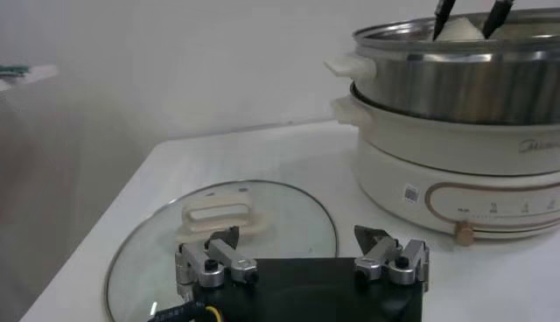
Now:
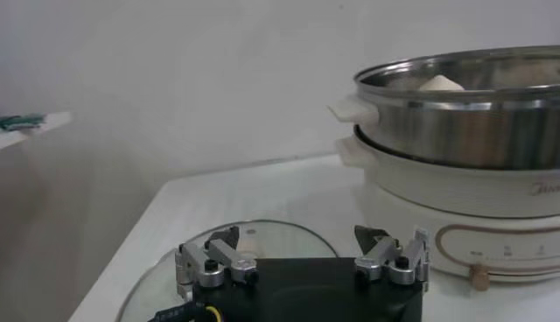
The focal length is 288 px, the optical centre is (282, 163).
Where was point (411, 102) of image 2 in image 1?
[411, 55]
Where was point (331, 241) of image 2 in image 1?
[322, 200]
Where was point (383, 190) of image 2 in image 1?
[377, 149]
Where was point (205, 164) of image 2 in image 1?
[198, 126]
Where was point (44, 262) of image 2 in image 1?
[36, 221]
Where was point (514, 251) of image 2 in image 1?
[500, 208]
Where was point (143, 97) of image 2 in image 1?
[134, 54]
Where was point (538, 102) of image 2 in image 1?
[539, 54]
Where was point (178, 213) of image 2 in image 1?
[170, 172]
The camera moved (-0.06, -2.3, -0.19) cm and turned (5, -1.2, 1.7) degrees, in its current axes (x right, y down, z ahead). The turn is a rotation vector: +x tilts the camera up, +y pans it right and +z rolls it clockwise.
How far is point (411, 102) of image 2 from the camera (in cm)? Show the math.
In image 1: (411, 55)
Lens distortion: small
Without the rotation = (411, 55) rotated by (-5, 1.2, -1.7) degrees = (412, 78)
Shift in y = 78 - 102 = -24 px
Pixels from centre = 78 - 163 = -85 px
Depth = (focal length × move down - pixels from centre × move ahead) / shift = (288 × (-2.3) - (-85) × (-0.19)) / (-24) = (-662.4 - 16.15) / (-24) = -678.55 / (-24) = 28.3 cm
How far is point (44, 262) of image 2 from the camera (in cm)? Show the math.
In image 1: (36, 221)
Lens distortion: small
Without the rotation = (36, 221) rotated by (-5, 1.2, -1.7) degrees = (43, 254)
Shift in y = 254 - 262 = -8 px, too small to triangulate
Depth by eye ≈ 81.1 cm
